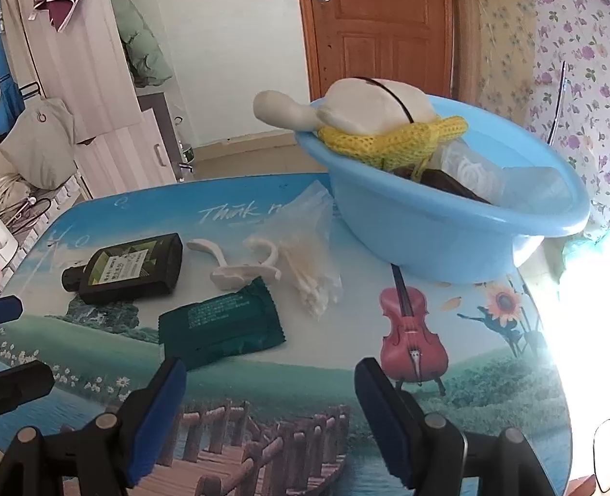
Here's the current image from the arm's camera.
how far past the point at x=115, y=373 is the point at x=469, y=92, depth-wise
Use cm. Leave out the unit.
119.1

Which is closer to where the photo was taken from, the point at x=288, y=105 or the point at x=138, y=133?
point at x=288, y=105

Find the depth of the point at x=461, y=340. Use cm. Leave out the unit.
17.3

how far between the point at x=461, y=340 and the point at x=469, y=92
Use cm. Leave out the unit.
174.7

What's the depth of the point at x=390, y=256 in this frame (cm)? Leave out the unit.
21.4

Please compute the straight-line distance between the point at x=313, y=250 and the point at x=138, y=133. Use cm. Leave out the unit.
100.1

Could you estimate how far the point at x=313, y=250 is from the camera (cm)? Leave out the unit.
20.7

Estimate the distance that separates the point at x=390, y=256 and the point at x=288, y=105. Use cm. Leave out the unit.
12.6

